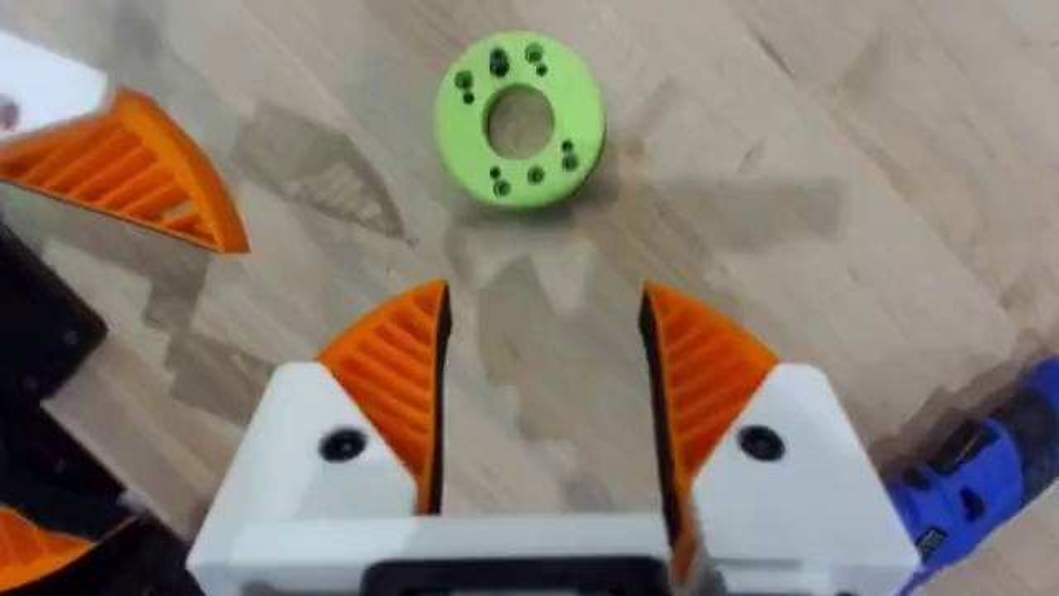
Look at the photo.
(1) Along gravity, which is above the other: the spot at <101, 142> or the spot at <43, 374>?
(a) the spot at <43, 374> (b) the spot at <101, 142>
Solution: b
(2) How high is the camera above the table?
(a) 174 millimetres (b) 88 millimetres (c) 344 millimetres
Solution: c
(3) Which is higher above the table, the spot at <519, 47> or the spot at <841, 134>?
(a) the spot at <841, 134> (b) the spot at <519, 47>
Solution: b
